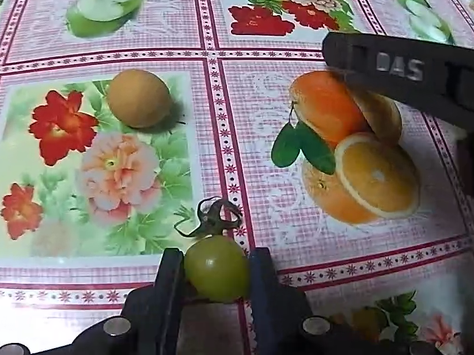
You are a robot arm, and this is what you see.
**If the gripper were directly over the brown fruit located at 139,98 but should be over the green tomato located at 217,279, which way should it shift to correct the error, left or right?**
right

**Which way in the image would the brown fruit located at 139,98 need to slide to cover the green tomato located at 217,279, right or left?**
right

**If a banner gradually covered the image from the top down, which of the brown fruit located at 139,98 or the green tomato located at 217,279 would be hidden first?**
the brown fruit

